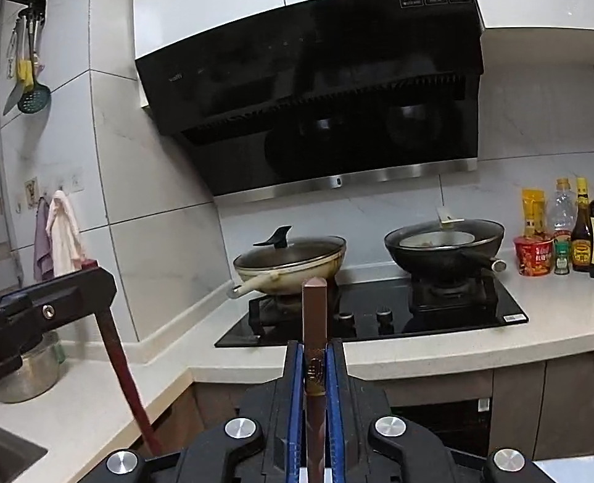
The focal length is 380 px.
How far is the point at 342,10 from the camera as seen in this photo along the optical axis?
77.2cm

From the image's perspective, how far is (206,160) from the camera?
47.74 inches

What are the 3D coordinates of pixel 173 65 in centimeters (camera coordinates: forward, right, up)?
(91.3, -33.3, 47.3)

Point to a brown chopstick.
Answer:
[314,462]

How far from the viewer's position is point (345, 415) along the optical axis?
0.267ft

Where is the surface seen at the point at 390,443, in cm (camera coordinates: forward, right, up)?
(7.0, 1.9, -4.2)

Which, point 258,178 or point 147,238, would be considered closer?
point 147,238

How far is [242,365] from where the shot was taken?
2.648 ft

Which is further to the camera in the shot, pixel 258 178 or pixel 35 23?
pixel 258 178

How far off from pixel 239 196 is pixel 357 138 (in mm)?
474

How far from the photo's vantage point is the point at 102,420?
62.5 cm

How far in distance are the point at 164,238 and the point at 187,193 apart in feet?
0.700

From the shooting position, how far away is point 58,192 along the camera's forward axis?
0.836 m

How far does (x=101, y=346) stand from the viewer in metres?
0.912

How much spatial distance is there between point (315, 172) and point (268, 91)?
346 mm

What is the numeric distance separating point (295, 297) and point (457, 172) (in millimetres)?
654

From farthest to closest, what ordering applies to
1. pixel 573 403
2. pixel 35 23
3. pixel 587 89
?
pixel 587 89 > pixel 35 23 > pixel 573 403

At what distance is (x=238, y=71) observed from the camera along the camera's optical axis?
0.901 metres
